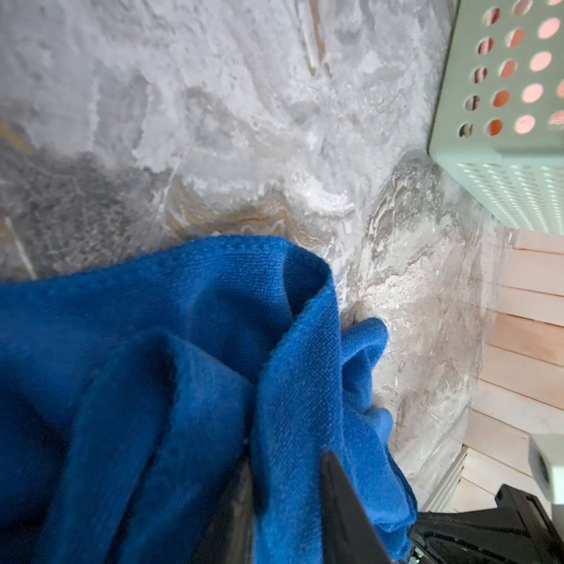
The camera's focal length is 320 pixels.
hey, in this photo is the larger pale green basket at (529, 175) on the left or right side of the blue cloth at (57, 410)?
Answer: right
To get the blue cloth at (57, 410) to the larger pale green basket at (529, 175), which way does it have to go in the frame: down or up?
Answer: up
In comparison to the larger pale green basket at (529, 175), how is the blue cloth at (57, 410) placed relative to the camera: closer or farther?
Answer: closer
